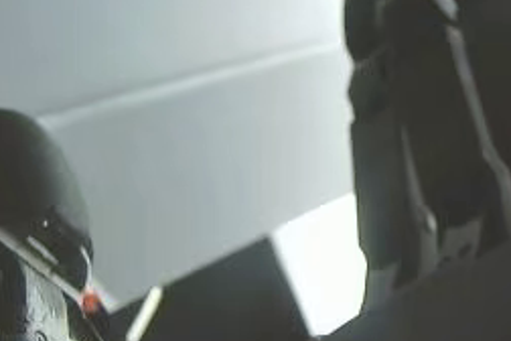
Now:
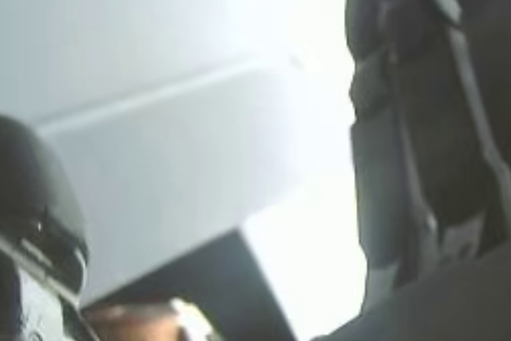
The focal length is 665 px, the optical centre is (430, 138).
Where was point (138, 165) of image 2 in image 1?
[190, 149]
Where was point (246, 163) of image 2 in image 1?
[297, 155]
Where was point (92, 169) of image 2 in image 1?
[143, 151]
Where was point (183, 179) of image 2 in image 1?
[234, 167]
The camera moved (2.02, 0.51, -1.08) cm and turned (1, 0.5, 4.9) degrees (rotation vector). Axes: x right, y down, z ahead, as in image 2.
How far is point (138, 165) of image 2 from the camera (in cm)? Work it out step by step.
Same point in image 1: (190, 149)
Lens distortion: small
Corrected for the turn = (190, 149) rotated by (-1, -0.5, -4.9) degrees = (186, 181)
Parallax in x = 186 - 138 = 48 px
Pixels from centre = 186 - 430 = -244 px
Depth = (focal length * move right - pixels from centre * move ahead) / parallax = (665 * 2.02 - (-244) * (-1.08)) / 48 = (1343.3 - 263.52) / 48 = 1079.78 / 48 = 22.5 cm
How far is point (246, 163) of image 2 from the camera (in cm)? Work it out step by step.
Same point in image 1: (297, 155)
Lens distortion: small
Corrected for the turn = (297, 155) rotated by (-1, -0.5, -4.9) degrees = (293, 178)
Parallax in x = 293 - 246 = 47 px
Pixels from centre = 293 - 430 = -137 px
Depth = (focal length * move right - pixels from centre * move ahead) / parallax = (665 * 2.02 - (-137) * (-1.08)) / 47 = (1343.3 - 147.96) / 47 = 1195.34 / 47 = 25.4 cm
